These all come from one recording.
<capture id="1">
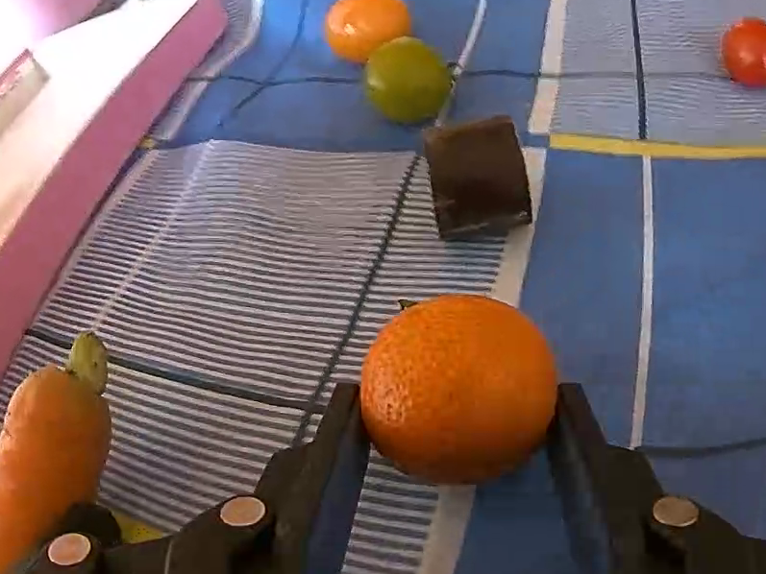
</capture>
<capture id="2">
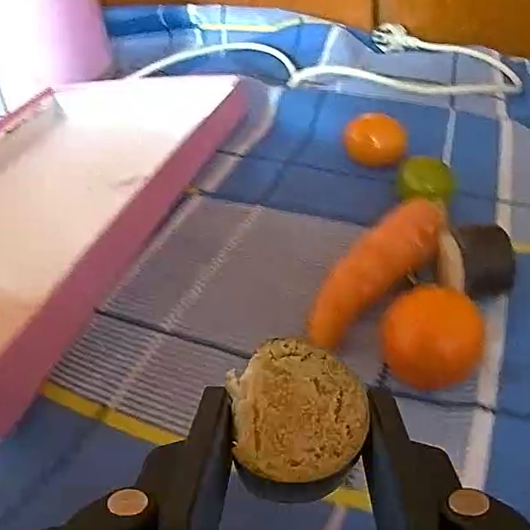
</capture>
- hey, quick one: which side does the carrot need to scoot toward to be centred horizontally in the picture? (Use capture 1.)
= right
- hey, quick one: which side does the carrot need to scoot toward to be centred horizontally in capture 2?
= left
